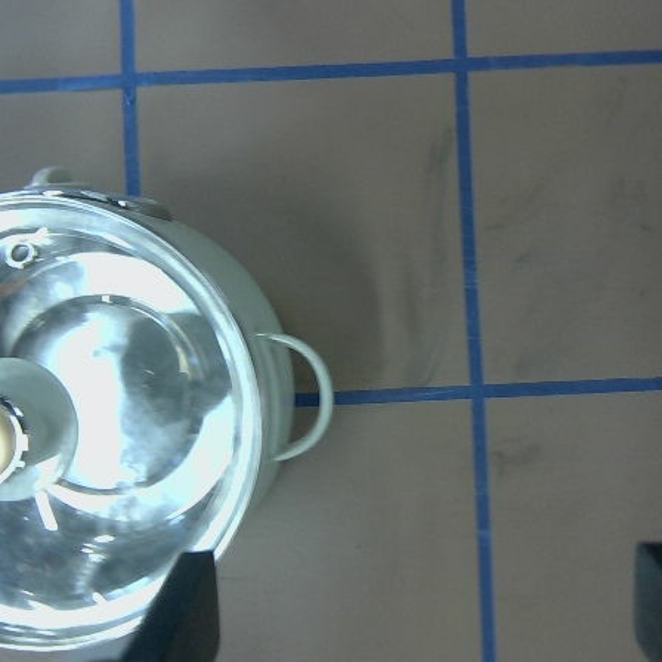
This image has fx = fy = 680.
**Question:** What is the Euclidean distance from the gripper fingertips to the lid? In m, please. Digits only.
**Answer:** 0.248

